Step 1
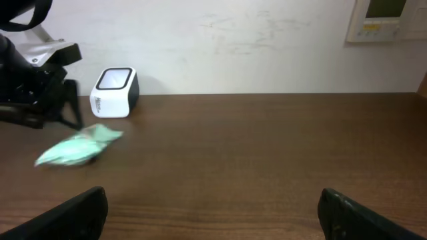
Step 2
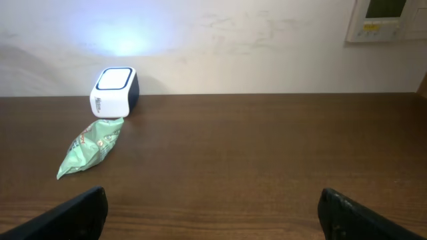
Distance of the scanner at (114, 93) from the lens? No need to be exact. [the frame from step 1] Roughly 0.50 metres.
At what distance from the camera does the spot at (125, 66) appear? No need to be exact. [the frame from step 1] Roughly 0.60 metres.
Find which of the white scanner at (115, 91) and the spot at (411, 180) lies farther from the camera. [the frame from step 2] The white scanner at (115, 91).
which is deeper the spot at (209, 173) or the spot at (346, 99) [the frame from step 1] The spot at (346, 99).
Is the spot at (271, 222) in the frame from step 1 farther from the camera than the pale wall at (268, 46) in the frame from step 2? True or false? False.
